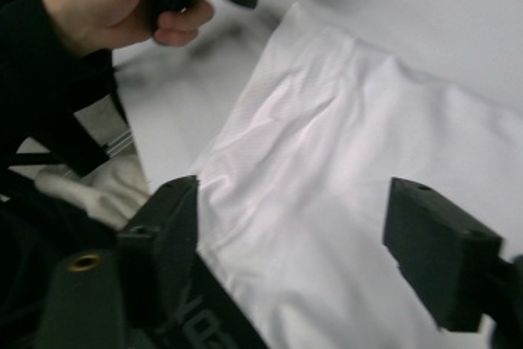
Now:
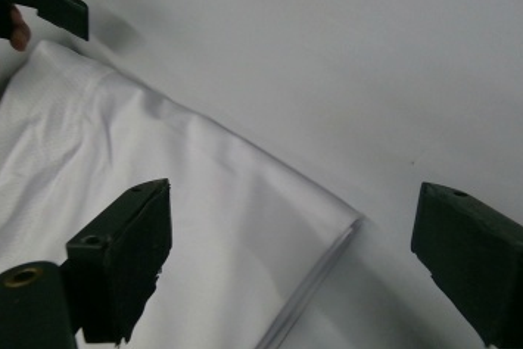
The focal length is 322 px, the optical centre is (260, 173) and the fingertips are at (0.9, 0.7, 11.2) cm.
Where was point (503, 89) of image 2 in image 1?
out of view
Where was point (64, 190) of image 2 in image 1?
[316, 137]
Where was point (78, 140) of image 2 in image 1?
[333, 94]
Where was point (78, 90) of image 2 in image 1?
[337, 47]
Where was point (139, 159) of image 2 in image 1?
[396, 117]
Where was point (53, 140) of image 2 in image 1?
[309, 92]
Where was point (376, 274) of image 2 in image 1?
out of view
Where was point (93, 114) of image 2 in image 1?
[350, 71]
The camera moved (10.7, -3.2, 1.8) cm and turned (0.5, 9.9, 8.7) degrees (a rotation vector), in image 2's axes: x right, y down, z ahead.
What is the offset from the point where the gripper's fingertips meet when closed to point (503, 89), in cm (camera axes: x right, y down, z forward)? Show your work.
In image 1: out of view, so can't triangulate
Depth by eye: about 14.0 cm
Right of the camera = (x - centre x) * depth / focal length = (503 - 260) * 14.0 / 322 = 10.6 cm
Down from the camera = (y - centre y) * depth / focal length = (89 - 173) * 14.0 / 322 = -3.7 cm
From the fingertips = (right, down, depth) - fingertips = (10.6, -3.7, 14.0) - (0.9, 0.7, 11.2) = (9.7, -4.4, 2.8) cm
If I closed now, would that point be between the fingertips? no
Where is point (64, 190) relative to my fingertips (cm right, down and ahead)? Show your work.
In image 1: (316, 137)
Lens distortion: small
Corrected for the turn = (316, 137) rotated by (-0.5, -9.9, -8.7) degrees = (254, 137)
Disparity in x = 254 - 64 = 190 px
Pixels from centre = 254 - 260 = -6 px
Depth = (focal length * move right - pixels from centre * move ahead) / disparity = (322 * 10.7 - (-6) * 1.8) / 190 = (3445.4 - (-10.8)) / 190 = 3456.2 / 190 = 18.2 cm
Right of the camera = (x - centre x) * depth / focal length = (64 - 260) * 18.2 / 322 = -11.1 cm
Down from the camera = (y - centre y) * depth / focal length = (190 - 173) * 18.2 / 322 = 1.0 cm
From the fingertips = (right, down, depth) - fingertips = (-11.1, 1.0, 18.2) - (0.9, 0.7, 11.2) = (-12.0, 0.3, 7.0) cm
If I closed now, would that point be between the fingertips? no
